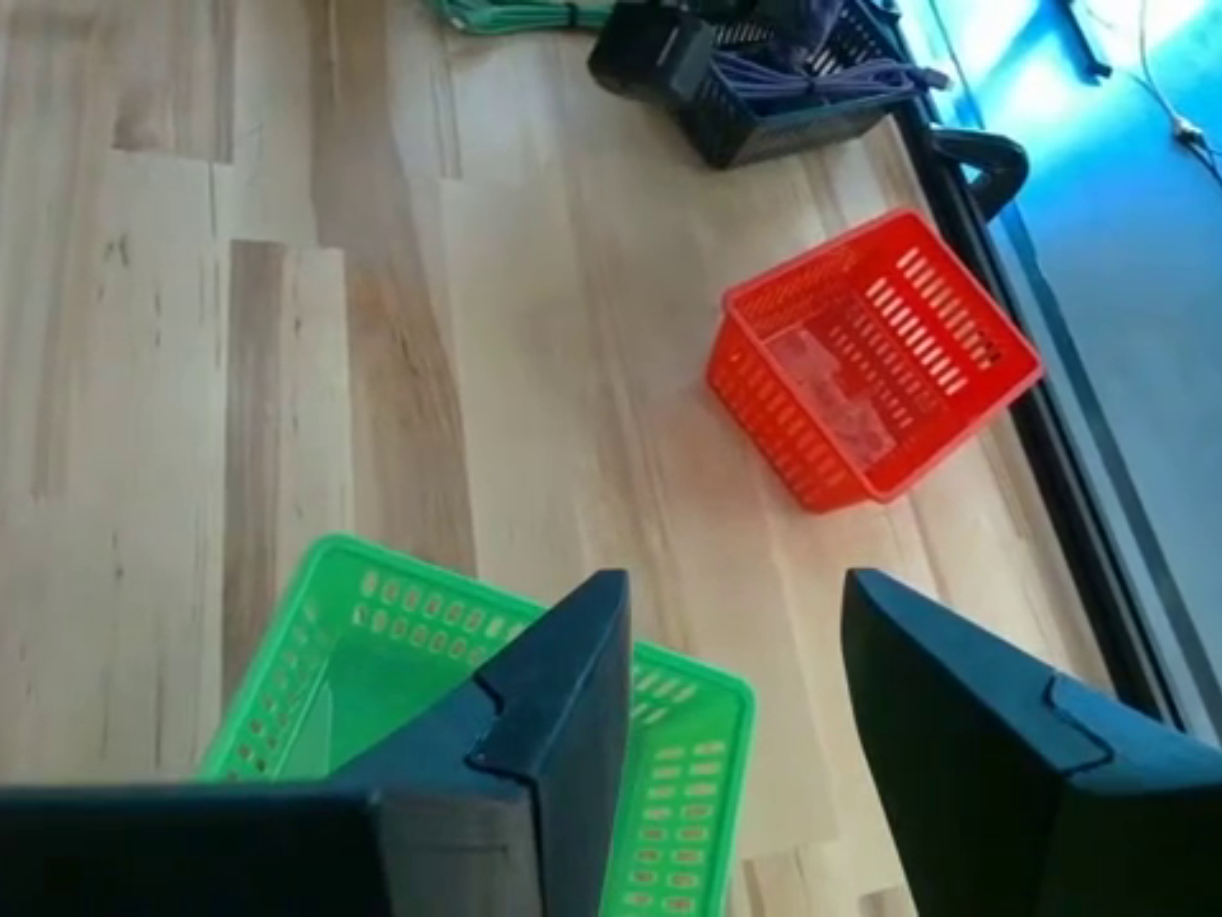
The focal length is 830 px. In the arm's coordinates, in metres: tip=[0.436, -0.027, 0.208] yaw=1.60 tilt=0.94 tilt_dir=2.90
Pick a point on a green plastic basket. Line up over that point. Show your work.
Green plastic basket: at (390, 676)
Going straight down, the gripper lands at: (483, 810)
Offset right in the picture ≈ -0.038 m
Offset up in the picture ≈ 0.041 m
Picture right, in the arm's axes = (cos(yaw), sin(yaw)) = (cos(1.60), sin(1.60)) = (-0.029, 1.000)
Picture up, in the arm's axes = (-sin(yaw), cos(yaw)) = (-1.000, -0.029)
Move = offset right × picture right + offset up × picture up = -0.038 × (-0.029, 1.000) + 0.041 × (-1.000, -0.029) = (-0.040, -0.039) m
Target = tip + move = (0.436, -0.027) + (-0.040, -0.039) = (0.396, -0.066) m
Distance to move = √((-0.040)² + (-0.039)²) = 0.056 m
Lined up to begin with (within 0.02 m)? 0.056 ≥ 0.02, so no
